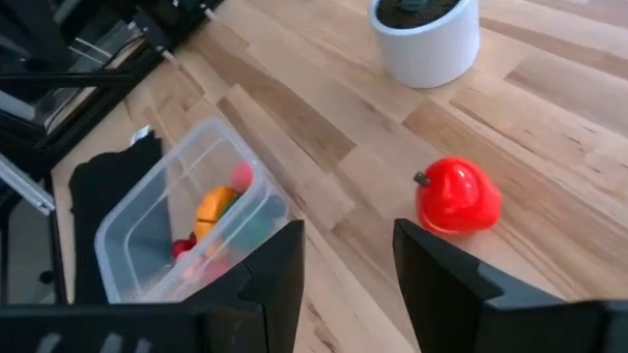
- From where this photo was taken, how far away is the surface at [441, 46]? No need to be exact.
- 29 cm
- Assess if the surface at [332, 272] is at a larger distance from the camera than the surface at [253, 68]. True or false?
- False
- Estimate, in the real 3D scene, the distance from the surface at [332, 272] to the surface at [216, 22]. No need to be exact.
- 51 cm
